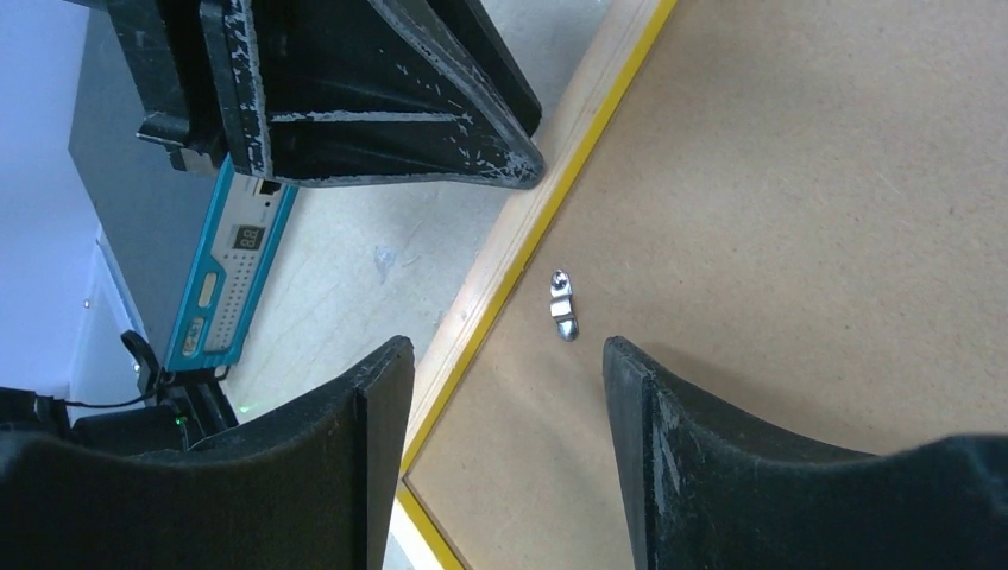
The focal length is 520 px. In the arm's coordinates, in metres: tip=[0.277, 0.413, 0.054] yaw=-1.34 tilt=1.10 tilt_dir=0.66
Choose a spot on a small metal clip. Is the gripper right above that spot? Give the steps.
Small metal clip: at (561, 305)
Spot straight below the gripper: (566, 342)
Error right in the image ~ 0.000 m
Error up in the image ~ 0.011 m
Image right, in the arm's axes = (cos(yaw), sin(yaw)) = (cos(-1.34), sin(-1.34)) = (0.229, -0.973)
Image up, in the arm's axes = (-sin(yaw), cos(yaw)) = (0.973, 0.229)
Move = error right * image right + error up * image up = 0.000 * (0.229, -0.973) + 0.011 * (0.973, 0.229) = (0.011, 0.003) m
Goal = tip + move = (0.277, 0.413) + (0.011, 0.003) = (0.288, 0.416) m
Length of the move = sqrt(0.011**2 + 0.003**2) = 0.011 m
Lined up (within 0.02 m)? 0.011 < 0.02, so yes
